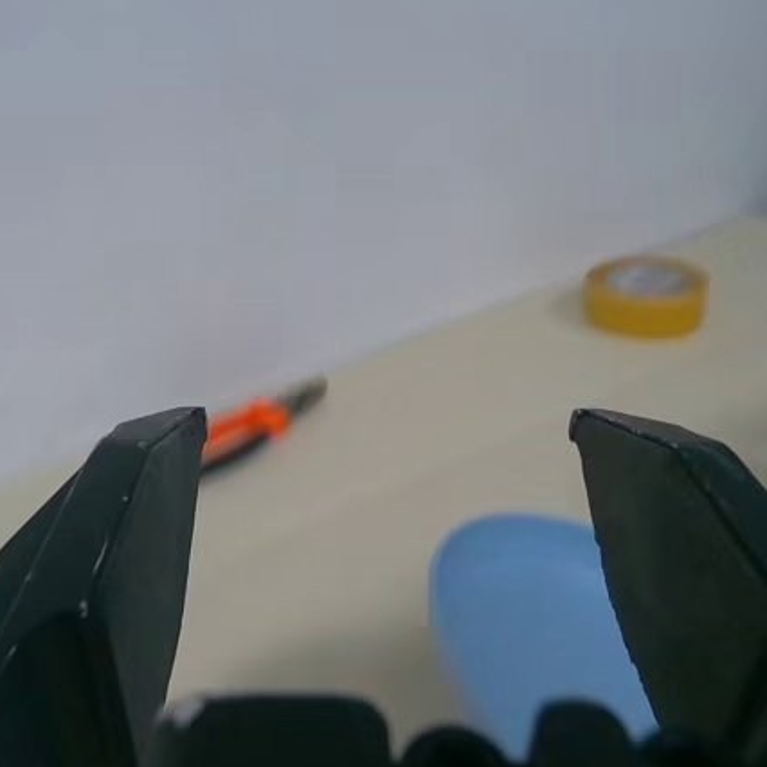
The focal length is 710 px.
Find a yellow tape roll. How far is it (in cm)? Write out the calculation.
Position in the image: (636, 296)
Edges: (584, 290), (704, 302)
Size in pixels = sqrt((704 - 584)^2 + (302 - 290)^2) = 121 px
True size ≈ 10.4 cm
Distance from the camera = focal length * true size / size in pixels = 710 * 10.4 / 121 = 61.0 cm
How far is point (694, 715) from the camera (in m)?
0.071
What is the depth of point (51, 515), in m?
0.068
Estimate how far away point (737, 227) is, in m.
0.830
